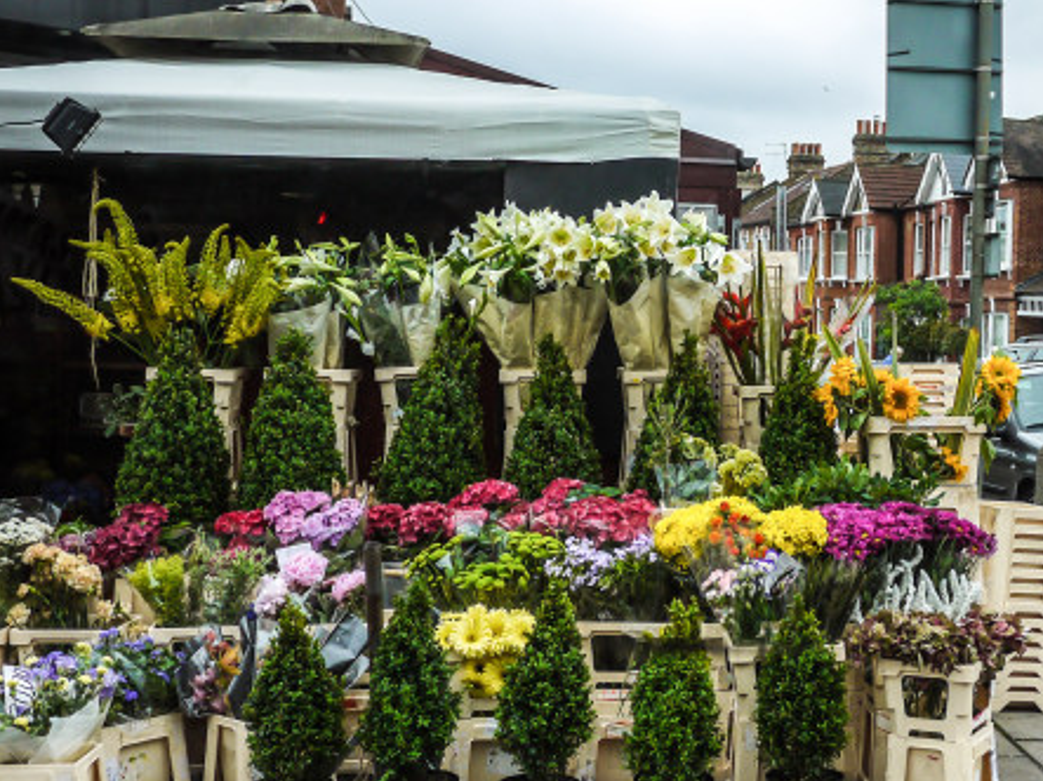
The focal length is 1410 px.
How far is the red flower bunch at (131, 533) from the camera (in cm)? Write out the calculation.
Endpoints: (84, 552), (169, 515)
Real span ≈ 33.2 cm
Span in the image = √((169 − 84)² + (552 − 515)²) = 93 px
Distance from the camera = focal length × real span ÷ span in the image = 1410 × 33.2 ÷ 93 = 503.4 cm
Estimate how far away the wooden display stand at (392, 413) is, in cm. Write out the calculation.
Endpoints: (414, 366), (384, 451)
Real span ≈ 37.4 cm
Span in the image = √((414 − 384)² + (451 − 366)²) = 90 px
Distance from the camera = focal length × real span ÷ span in the image = 1410 × 37.4 ÷ 90 = 585.9 cm
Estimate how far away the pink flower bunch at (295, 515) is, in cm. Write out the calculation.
Endpoints: (325, 492), (281, 544)
Real span ≈ 24.3 cm
Span in the image = √((325 − 281)² + (544 − 492)²) = 68 px
Distance from the camera = focal length × real span ÷ span in the image = 1410 × 24.3 ÷ 68 = 503.9 cm
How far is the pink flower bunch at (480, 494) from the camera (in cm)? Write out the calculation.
Endpoints: (448, 501), (521, 501)
Real span ≈ 27.0 cm
Span in the image = 521 − 448 = 73 px
Distance from the camera = focal length × real span ÷ span in the image = 1410 × 27.0 ÷ 73 = 521.5 cm
